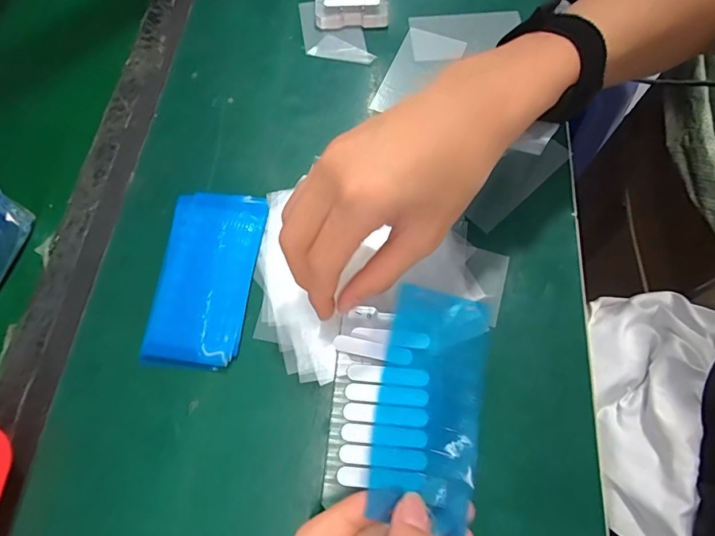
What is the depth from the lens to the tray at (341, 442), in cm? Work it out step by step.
Opposite edges: (364, 306), (335, 502)
True span parallel to the image plane: about 12.4 cm
Apparent span = sqrt((364 - 335)^2 + (502 - 306)^2) = 198 px
Focal length: about 430 px
Depth = focal length * true span / apparent span = 430 * 12.4 / 198 = 26.9 cm
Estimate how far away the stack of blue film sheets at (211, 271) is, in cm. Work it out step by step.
Opposite edges: (223, 194), (185, 365)
True span parallel to the image plane: about 12.4 cm
Apparent span = sqrt((223 - 185)^2 + (365 - 194)^2) = 175 px
Depth = focal length * true span / apparent span = 430 * 12.4 / 175 = 30.5 cm
